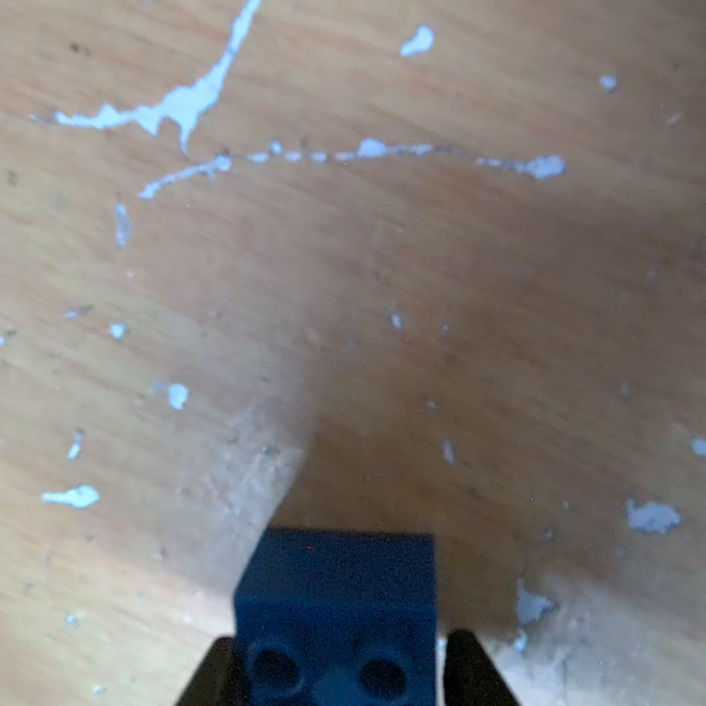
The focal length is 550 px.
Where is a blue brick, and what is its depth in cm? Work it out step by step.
Position in the image: (332, 598)
Edge pixels: (250, 688), (436, 687)
Size in pixels = √((436 − 250)² + (688 − 687)²) = 186 px
True size ≈ 2.8 cm
Distance = focal length × true size ÷ size in pixels = 550 × 2.8 ÷ 186 = 8.3 cm
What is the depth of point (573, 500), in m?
0.091
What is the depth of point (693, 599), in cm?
9.2
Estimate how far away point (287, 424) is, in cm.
9.5
